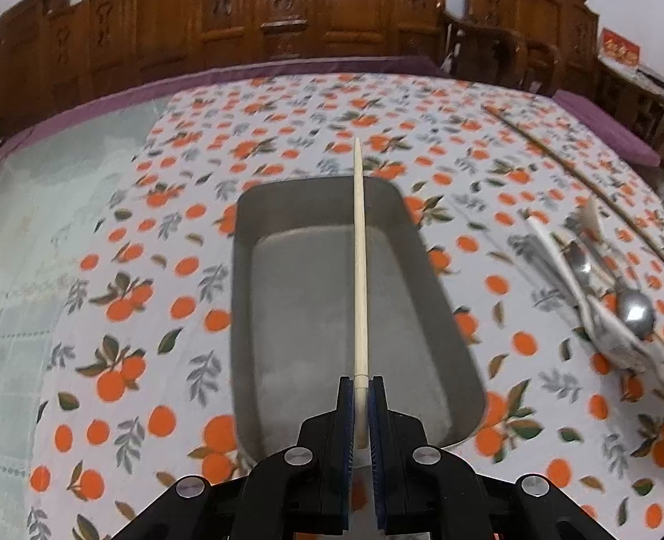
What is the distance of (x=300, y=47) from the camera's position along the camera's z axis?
1076 mm

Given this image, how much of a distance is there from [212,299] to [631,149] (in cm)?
129.1

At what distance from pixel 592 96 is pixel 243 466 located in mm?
1846

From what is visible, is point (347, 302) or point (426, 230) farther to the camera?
point (426, 230)

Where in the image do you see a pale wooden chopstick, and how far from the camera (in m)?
(360, 267), 0.169 m

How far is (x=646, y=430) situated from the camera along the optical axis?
6.62 inches

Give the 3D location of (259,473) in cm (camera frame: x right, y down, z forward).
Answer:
(-1.8, 4.7, 7.1)

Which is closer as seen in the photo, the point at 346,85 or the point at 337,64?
the point at 346,85

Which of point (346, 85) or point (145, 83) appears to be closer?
point (346, 85)

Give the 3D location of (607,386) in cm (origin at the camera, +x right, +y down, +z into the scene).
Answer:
(21.5, 8.7, 19.8)

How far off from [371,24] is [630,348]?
1283 mm

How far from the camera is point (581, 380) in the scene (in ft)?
0.671

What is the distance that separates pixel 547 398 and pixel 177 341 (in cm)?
26.7

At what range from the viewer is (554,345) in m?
0.226

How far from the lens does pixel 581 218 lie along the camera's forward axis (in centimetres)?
33.4

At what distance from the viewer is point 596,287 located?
0.266 metres

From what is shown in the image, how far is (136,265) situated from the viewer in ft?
0.919

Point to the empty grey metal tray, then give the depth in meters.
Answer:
[272, 233], 0.293 meters

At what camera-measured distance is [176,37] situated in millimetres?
983
